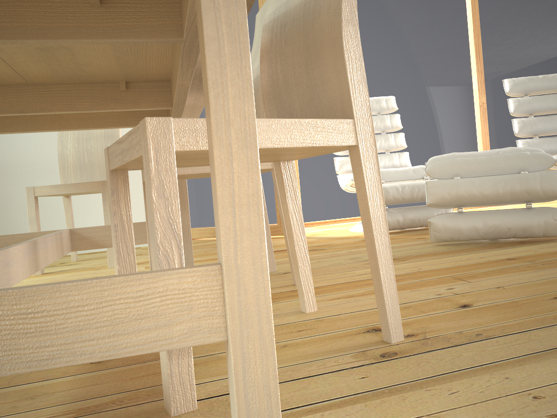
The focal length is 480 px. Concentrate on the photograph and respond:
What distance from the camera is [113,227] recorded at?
102cm

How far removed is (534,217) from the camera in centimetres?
205

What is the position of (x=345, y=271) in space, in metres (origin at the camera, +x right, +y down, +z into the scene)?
(0.24, 0.28, 1.75)

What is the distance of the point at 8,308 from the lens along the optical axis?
0.52 m

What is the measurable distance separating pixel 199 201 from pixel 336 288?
2.17 metres

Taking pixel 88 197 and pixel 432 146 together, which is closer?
pixel 88 197

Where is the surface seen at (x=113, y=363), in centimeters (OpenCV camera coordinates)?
(-33, 34, 96)

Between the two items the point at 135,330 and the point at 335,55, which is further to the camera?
the point at 335,55

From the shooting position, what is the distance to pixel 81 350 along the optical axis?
21.2 inches

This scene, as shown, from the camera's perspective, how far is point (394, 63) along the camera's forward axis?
4.19 metres

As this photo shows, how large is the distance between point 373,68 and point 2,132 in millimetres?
3066

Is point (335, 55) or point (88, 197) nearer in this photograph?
point (335, 55)

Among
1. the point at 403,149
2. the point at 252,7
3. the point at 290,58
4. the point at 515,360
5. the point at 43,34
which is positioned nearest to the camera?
the point at 515,360

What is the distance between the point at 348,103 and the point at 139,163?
41 cm

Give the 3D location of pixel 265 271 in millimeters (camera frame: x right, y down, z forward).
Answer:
(-15, 92, 572)

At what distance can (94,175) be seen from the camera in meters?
2.78

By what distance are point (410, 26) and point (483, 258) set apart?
9.94 feet

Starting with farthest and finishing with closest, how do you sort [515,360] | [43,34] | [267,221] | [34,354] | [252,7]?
[252,7] → [267,221] → [43,34] → [515,360] → [34,354]

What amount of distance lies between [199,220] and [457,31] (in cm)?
290

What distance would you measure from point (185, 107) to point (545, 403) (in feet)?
5.97

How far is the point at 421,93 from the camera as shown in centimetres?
426

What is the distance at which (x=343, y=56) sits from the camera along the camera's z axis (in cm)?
90

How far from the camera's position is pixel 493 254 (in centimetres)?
186
